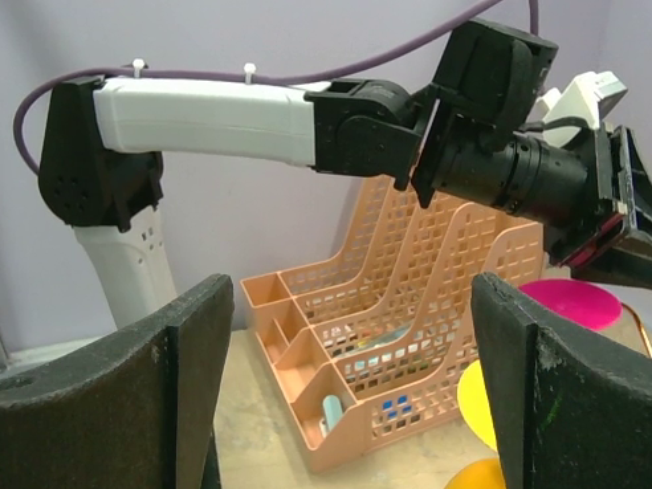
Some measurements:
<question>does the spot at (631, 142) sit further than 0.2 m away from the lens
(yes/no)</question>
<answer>yes</answer>
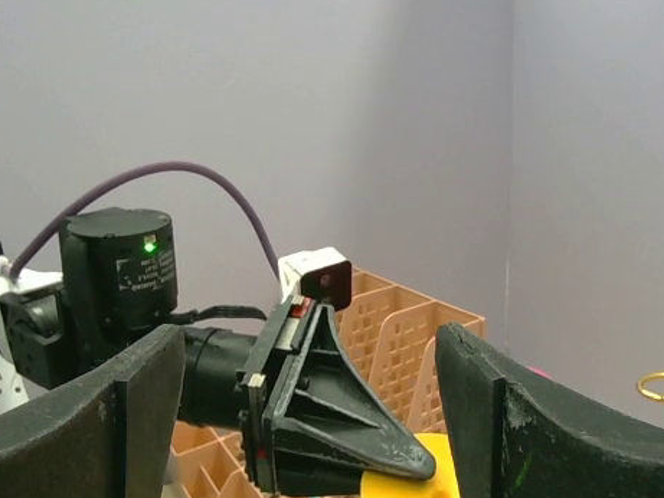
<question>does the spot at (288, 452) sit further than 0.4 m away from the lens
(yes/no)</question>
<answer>no</answer>
